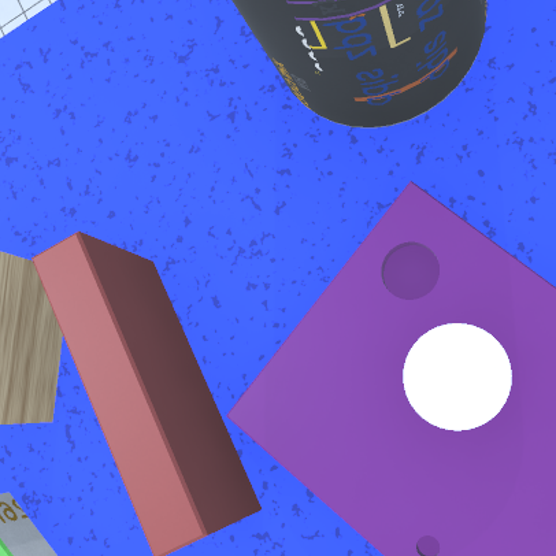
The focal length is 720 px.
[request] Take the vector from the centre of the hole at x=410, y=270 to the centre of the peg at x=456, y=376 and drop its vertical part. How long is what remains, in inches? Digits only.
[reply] 1.3
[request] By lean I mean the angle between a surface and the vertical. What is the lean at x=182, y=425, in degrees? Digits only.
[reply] 0
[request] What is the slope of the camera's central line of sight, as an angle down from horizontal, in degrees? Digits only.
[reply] 71
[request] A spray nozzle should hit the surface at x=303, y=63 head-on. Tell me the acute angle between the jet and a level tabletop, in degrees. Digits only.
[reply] 0
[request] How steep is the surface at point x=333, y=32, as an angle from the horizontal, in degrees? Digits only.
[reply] 90
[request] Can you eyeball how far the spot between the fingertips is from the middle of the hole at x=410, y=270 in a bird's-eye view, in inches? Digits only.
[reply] 2.9
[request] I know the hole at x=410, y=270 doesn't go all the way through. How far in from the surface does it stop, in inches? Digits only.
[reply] 0.2
